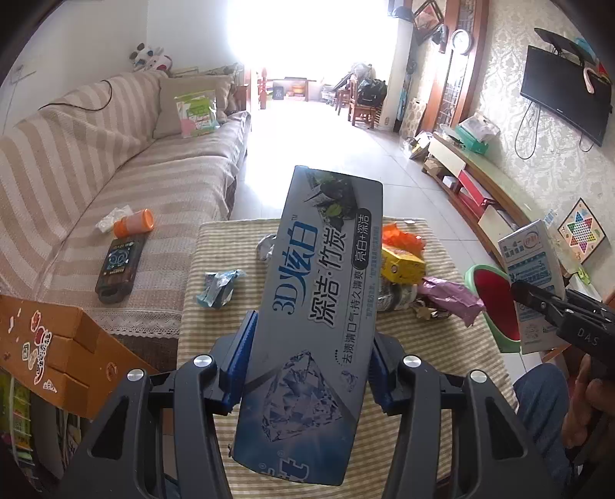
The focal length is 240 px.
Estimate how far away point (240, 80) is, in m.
1.324
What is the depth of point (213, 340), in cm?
30.4
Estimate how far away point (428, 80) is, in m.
1.855
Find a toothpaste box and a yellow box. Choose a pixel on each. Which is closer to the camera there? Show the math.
Toothpaste box: pixel (302, 400), depth ≈ 7.7 cm
Yellow box: pixel (402, 267), depth ≈ 31.4 cm
Comparison: 7.7 < 31.4
Closer to the camera: toothpaste box
